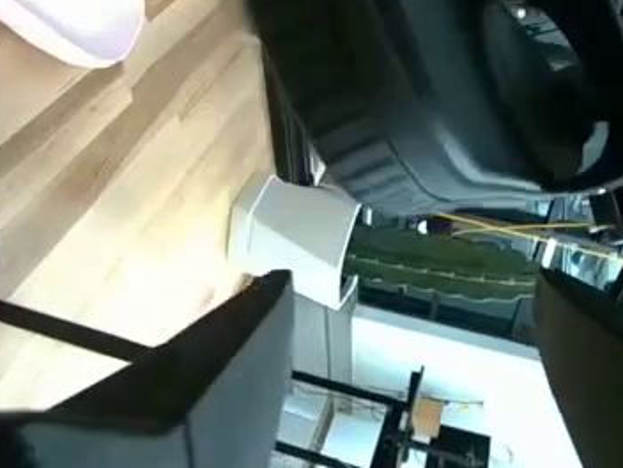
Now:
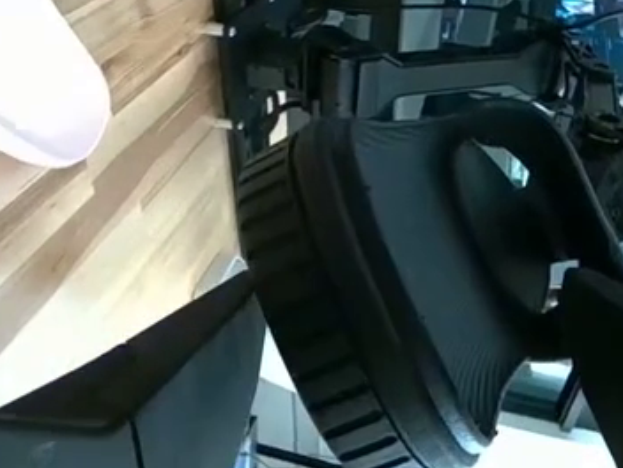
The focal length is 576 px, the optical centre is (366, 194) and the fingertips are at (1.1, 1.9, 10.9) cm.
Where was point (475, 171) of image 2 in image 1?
[507, 38]
